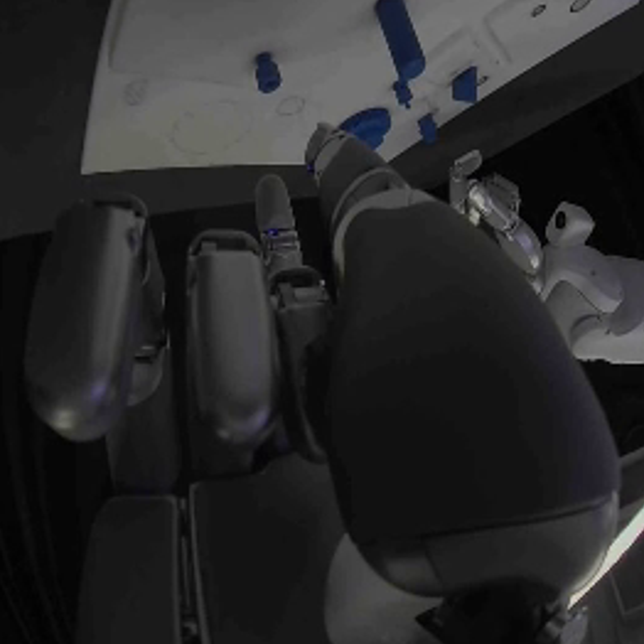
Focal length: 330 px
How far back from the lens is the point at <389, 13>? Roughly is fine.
13 centimetres
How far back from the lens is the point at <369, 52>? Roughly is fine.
18 centimetres
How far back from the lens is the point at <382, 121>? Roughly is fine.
29 centimetres
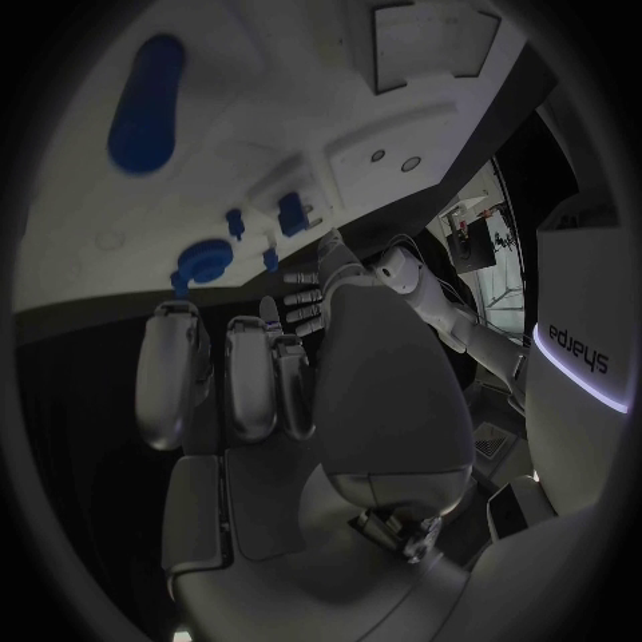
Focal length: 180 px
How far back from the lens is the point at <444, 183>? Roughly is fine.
22 centimetres
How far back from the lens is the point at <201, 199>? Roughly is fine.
10 centimetres
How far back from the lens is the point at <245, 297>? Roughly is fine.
48 centimetres
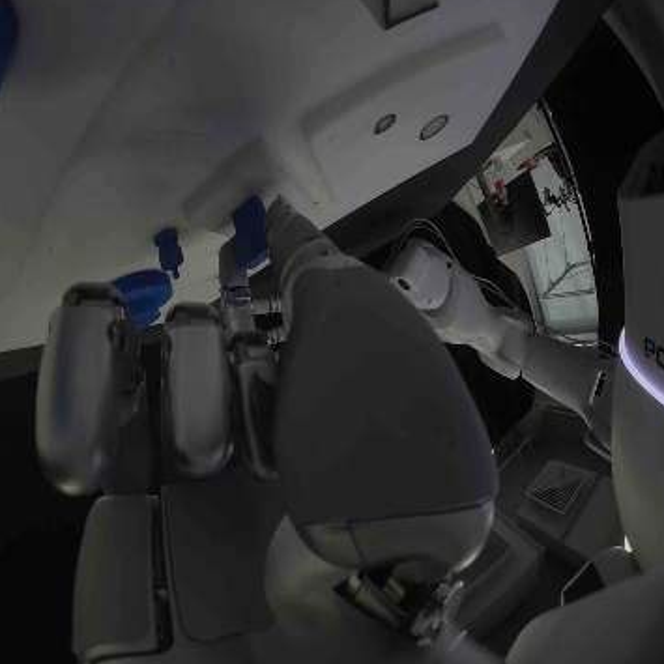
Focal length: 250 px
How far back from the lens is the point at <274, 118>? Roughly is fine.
9 centimetres
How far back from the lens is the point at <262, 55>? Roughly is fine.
6 centimetres
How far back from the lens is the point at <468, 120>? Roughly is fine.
16 centimetres
